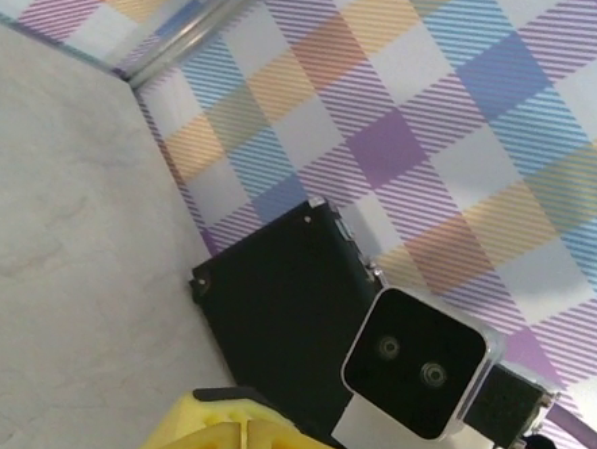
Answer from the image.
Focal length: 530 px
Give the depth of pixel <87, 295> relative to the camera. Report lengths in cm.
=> About 50.1 centimetres
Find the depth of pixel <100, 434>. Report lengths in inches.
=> About 16.7 inches
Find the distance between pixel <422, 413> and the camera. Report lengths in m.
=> About 0.179 metres
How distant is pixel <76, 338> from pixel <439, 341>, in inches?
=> About 14.9 inches
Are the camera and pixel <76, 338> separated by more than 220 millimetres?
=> Yes
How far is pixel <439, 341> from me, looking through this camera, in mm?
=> About 179 millimetres
